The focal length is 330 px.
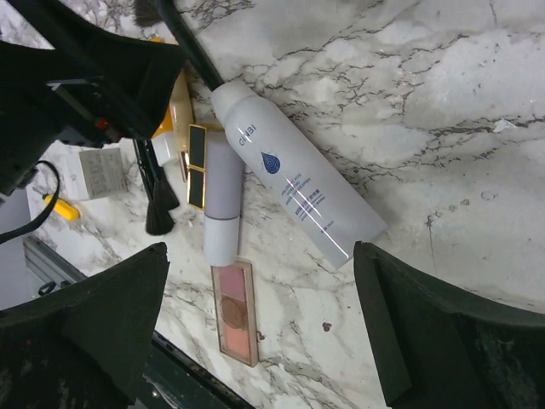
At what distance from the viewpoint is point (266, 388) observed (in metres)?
0.335

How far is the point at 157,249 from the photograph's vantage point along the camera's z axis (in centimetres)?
13.7

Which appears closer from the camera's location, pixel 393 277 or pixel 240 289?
pixel 393 277

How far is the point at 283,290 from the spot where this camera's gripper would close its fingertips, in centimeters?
15.3

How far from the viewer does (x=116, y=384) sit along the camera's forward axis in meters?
0.099

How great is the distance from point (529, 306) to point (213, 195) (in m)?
0.224

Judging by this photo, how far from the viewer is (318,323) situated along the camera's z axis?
0.905ft

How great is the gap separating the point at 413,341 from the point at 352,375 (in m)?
0.206

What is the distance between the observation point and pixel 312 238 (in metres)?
0.212

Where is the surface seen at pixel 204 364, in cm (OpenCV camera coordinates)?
(-8.3, 18.6, 39.2)

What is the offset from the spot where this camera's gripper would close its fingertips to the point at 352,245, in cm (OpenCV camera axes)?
(5.1, 0.3, 4.7)

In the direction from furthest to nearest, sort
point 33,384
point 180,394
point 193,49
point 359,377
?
point 180,394
point 193,49
point 359,377
point 33,384

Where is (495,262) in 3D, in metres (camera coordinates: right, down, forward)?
(0.126, 0.032, 0.189)

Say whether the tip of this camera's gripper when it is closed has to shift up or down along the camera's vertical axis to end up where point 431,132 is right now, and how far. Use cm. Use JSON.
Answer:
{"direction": "up", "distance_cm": 6.3}

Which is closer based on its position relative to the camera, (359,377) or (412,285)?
(412,285)

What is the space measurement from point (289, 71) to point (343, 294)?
0.564 ft

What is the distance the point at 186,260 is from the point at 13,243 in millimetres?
570

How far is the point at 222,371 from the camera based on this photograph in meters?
0.373

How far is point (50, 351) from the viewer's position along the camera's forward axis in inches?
2.78

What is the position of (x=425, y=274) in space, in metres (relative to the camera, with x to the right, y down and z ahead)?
(0.046, 0.021, 0.103)

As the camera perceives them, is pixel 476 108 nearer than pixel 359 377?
Yes

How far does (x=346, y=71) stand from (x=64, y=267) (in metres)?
0.611

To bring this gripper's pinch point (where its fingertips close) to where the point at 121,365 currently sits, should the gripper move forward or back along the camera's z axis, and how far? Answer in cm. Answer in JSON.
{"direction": "back", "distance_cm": 4.7}

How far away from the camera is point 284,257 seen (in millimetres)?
283

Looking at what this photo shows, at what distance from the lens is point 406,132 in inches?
8.02

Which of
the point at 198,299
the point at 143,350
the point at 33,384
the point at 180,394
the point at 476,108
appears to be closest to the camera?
the point at 33,384
